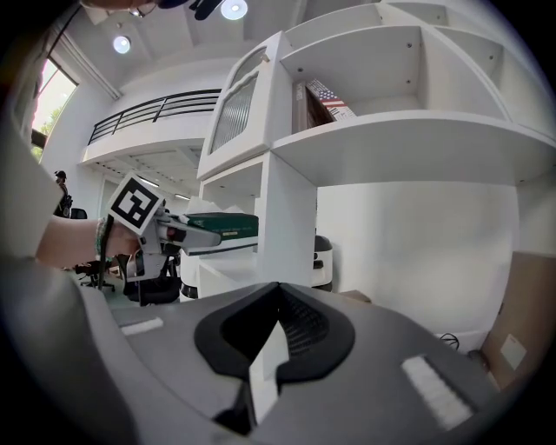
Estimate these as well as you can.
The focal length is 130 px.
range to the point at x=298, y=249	29 centimeters
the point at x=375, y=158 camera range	19 centimeters
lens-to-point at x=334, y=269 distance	120 centimeters
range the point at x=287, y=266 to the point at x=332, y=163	23 centimeters
